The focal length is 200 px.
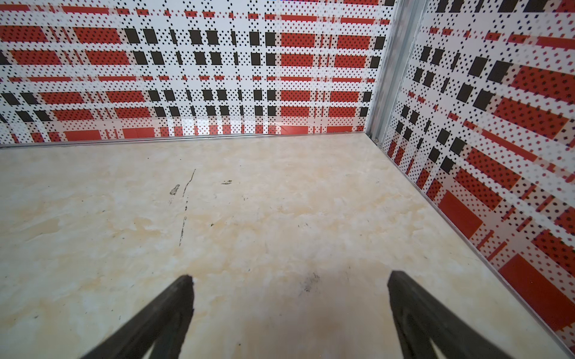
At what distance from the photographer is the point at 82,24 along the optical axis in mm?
345

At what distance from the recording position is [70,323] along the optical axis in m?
0.174

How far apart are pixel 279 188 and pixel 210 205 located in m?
0.102

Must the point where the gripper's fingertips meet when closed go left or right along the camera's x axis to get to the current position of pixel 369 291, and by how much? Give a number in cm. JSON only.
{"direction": "right", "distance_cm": 8.0}

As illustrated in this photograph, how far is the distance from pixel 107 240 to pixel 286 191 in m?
0.226

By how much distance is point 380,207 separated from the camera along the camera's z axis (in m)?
0.289

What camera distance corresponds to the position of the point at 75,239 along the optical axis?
0.774ft

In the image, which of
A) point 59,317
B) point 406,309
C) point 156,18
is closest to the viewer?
point 406,309

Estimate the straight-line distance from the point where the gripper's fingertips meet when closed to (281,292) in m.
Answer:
0.119

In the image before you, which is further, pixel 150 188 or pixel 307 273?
pixel 150 188

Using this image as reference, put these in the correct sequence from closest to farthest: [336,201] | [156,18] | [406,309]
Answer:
[406,309]
[336,201]
[156,18]

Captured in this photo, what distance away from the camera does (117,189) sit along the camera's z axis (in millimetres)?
301

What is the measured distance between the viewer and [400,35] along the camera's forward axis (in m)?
0.392

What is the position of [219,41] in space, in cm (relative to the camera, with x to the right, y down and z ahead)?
(-13.7, -24.2, 38.8)

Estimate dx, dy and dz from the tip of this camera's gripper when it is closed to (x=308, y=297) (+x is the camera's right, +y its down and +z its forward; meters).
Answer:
(0.018, 0.060, 0.102)

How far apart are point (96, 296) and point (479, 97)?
0.502m

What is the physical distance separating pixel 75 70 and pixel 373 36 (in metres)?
0.581

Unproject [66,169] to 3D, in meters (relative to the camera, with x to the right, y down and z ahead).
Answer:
(-0.373, -0.009, 0.334)

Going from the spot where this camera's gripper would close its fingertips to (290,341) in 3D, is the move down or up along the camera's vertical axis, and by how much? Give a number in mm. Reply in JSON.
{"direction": "down", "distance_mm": 80}

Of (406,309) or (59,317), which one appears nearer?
(406,309)

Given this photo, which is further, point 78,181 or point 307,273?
point 78,181

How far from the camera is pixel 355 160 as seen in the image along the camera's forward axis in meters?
0.381

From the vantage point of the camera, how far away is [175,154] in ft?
1.245

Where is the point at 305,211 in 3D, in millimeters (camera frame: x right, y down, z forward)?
(20, 47, 280)

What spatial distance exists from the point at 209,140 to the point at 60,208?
0.769 feet

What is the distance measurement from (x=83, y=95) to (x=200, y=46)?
0.260m

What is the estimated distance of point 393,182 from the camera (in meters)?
0.334
